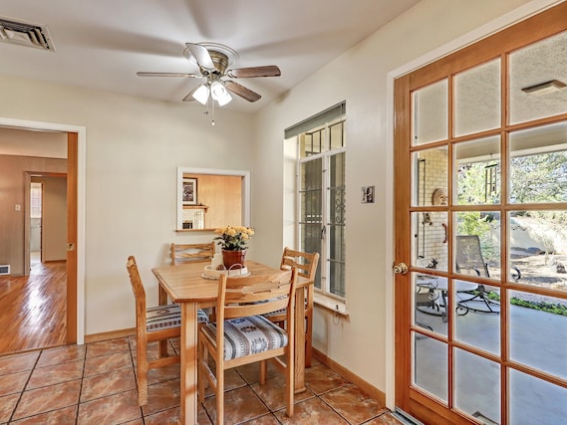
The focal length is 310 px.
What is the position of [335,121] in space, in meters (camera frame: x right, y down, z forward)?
(0.46, -0.81, 2.78)

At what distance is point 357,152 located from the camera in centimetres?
235

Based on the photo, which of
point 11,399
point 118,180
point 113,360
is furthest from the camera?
point 118,180

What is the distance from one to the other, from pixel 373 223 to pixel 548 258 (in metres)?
0.98

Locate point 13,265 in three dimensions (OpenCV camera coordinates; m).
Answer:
(-5.17, 1.01, 5.71)

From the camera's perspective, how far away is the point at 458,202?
67.3 inches

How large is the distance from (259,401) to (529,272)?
5.79 ft

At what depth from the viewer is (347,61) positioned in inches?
95.7

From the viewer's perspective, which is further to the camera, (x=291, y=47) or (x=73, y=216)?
(x=73, y=216)

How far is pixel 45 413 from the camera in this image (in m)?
1.92

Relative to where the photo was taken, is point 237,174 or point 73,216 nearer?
point 73,216

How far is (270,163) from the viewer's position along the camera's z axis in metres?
3.56

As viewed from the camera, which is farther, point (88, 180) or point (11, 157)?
point (11, 157)

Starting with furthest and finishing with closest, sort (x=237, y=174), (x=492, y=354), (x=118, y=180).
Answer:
(x=237, y=174)
(x=118, y=180)
(x=492, y=354)

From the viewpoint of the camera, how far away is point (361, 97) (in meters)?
2.32

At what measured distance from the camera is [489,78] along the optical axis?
1593 mm

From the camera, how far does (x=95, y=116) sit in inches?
121

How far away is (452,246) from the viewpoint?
5.71 ft

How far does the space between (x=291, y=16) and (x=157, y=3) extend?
81 centimetres

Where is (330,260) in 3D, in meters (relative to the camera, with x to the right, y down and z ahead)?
(0.43, 0.45, 2.89)

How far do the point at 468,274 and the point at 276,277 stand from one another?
1027 millimetres

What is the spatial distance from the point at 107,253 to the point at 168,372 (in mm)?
1423

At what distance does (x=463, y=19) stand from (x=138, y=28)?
6.49 feet
